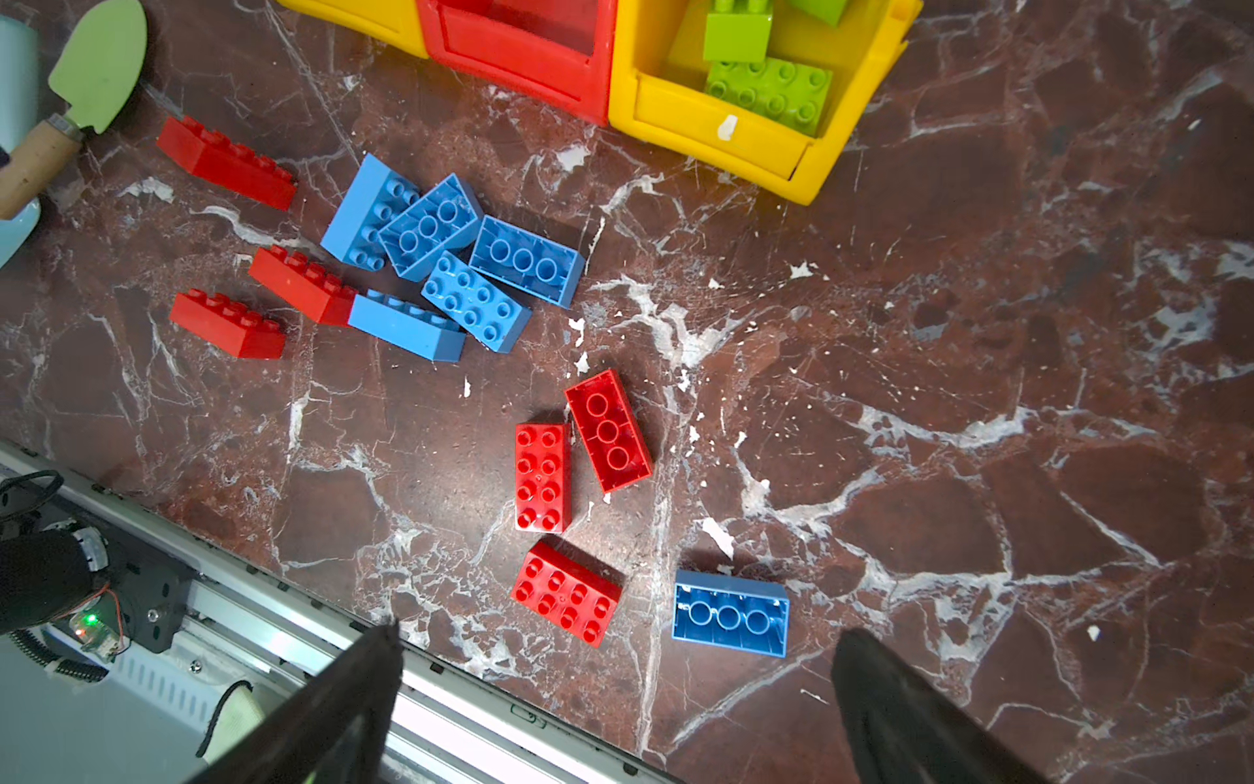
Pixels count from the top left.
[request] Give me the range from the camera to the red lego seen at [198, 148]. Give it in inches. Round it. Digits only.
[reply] 10
